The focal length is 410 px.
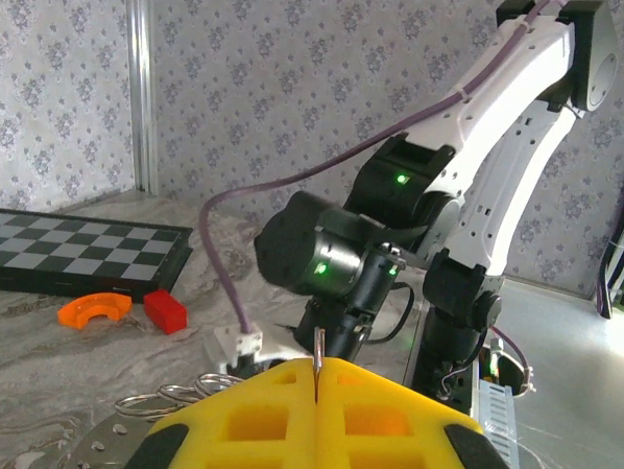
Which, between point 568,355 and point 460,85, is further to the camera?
point 568,355

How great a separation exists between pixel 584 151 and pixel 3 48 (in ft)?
3.253

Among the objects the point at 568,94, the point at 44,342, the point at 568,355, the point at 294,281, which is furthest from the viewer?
the point at 568,355

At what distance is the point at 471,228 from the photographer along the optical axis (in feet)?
1.540

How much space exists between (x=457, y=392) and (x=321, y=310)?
0.846ft

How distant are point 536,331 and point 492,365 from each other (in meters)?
0.139

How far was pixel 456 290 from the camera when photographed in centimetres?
47.8

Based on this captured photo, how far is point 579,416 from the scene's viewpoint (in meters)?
0.486

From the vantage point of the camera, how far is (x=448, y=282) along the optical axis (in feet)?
1.594

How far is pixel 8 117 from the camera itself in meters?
0.699

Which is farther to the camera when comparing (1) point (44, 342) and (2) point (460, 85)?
(1) point (44, 342)

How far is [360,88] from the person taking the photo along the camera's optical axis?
78.9 centimetres

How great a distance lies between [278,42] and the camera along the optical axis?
0.816 metres

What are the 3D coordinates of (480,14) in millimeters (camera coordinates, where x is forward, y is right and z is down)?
(680, 283, -370)

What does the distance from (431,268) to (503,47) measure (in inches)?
9.97

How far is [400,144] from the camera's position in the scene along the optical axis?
0.349 meters

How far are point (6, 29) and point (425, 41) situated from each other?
0.712 m

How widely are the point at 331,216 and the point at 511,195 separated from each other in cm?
26.2

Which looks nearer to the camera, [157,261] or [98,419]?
[98,419]

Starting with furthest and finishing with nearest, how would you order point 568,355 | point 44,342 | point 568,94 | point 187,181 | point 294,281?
point 187,181
point 568,355
point 44,342
point 568,94
point 294,281

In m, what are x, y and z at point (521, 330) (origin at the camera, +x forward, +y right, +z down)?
(0.633, 0.323, 0.148)

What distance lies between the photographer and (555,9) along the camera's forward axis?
15.01 inches

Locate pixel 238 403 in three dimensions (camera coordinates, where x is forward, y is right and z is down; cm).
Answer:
(7.1, -1.3, 2.9)
